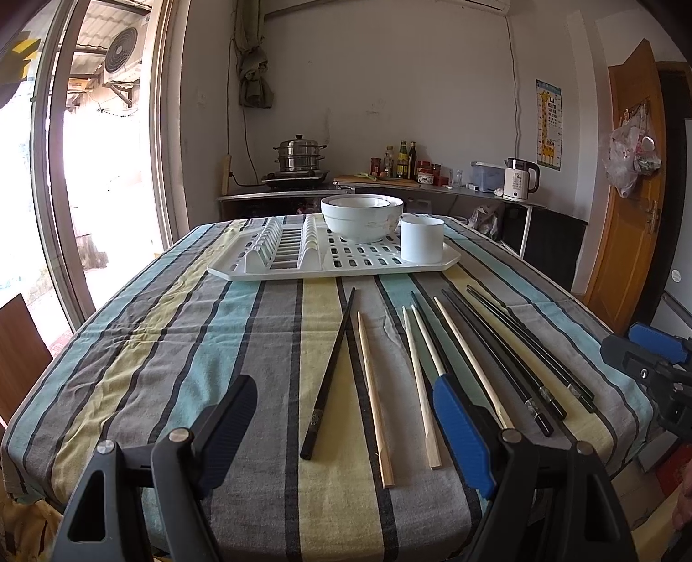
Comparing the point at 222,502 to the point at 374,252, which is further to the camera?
the point at 374,252

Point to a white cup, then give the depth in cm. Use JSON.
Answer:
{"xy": [422, 239], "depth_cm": 39.7}

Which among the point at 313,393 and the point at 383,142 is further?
the point at 383,142

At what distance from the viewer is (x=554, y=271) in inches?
65.30

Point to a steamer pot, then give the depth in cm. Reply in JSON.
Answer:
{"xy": [300, 158], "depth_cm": 145.6}

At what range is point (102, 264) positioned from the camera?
2011 mm

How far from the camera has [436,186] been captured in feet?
5.01

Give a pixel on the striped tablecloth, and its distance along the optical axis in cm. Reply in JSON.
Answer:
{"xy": [174, 336], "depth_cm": 25.7}

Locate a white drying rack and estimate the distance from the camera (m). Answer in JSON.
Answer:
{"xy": [237, 269], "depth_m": 0.391}

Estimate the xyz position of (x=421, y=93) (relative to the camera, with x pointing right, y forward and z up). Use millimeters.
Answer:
(492, 1496, 1238)

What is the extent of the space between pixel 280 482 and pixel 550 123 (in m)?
2.38

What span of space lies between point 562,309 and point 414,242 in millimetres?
246

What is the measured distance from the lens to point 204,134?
1.17 m

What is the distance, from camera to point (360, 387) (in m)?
0.21

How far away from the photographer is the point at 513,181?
1263 millimetres

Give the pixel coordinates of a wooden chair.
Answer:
[9, 355]

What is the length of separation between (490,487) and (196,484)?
0.249 feet

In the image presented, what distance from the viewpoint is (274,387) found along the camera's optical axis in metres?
0.20

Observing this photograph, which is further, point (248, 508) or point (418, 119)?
point (418, 119)

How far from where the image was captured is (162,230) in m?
1.16

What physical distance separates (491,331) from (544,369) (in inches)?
2.95

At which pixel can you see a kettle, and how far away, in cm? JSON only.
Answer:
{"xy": [521, 178], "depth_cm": 123.0}

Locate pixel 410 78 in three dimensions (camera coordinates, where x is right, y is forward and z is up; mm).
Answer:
(423, 1460, 1341)
